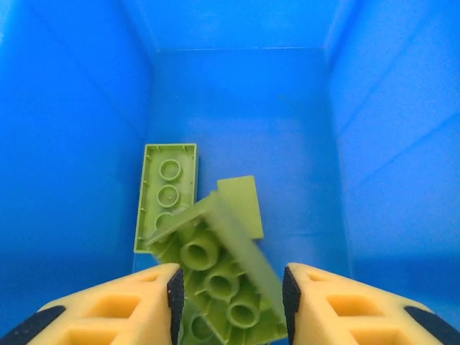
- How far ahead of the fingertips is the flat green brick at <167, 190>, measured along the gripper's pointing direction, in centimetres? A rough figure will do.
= 7
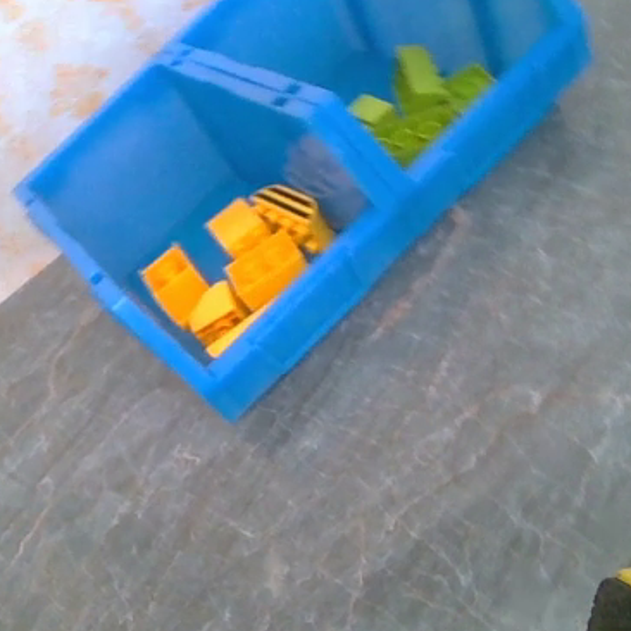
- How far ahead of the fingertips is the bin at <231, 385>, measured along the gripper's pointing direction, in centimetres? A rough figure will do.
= 26
